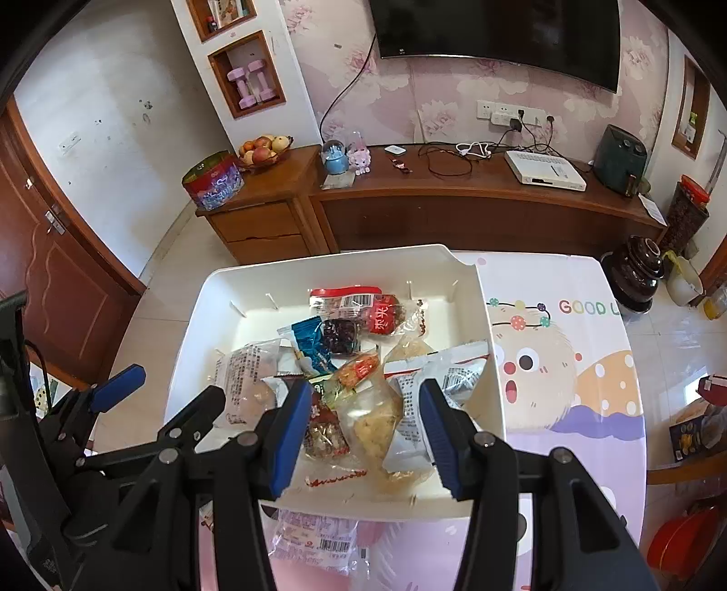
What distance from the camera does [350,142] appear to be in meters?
1.04

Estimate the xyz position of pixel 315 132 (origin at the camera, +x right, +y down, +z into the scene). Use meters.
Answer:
(-0.218, -0.812, 1.044)

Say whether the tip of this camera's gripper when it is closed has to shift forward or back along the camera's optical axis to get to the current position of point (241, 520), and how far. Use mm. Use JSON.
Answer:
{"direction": "back", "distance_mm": 83}

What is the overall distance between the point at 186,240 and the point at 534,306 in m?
2.21

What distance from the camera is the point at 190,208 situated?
1.94 meters

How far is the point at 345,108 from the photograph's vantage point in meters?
1.01

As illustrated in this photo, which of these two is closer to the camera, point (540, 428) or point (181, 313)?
point (540, 428)

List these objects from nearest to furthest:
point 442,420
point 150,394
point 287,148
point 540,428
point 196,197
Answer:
point 442,420, point 540,428, point 196,197, point 287,148, point 150,394

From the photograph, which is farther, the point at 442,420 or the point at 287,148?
the point at 287,148

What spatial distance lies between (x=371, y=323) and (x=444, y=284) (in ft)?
0.31

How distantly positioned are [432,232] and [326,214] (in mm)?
458

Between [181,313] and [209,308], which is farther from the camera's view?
[181,313]

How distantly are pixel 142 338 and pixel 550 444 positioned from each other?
192.6 cm

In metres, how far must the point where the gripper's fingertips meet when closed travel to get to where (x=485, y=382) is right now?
0.12

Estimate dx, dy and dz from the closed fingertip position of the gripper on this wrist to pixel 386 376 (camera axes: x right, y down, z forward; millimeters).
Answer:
(19, 20, 114)

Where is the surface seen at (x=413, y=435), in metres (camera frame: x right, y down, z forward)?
(0.035, 0.088, 0.184)

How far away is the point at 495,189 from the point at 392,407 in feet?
3.13

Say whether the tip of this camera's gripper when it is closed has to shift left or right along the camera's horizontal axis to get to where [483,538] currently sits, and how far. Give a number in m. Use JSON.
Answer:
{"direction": "right", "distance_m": 0.025}

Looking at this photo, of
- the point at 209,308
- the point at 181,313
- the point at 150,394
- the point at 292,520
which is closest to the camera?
the point at 292,520

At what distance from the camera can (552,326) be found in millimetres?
283

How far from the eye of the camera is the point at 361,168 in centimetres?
104.3

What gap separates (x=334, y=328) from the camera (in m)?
0.30

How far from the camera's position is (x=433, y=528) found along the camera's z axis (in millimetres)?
202

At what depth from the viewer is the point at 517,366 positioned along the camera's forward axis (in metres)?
0.27

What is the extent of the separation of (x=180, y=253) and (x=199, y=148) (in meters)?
1.09

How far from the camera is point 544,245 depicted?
1041 millimetres

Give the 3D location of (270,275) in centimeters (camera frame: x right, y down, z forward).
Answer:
(-11.0, -4.4, 31.0)
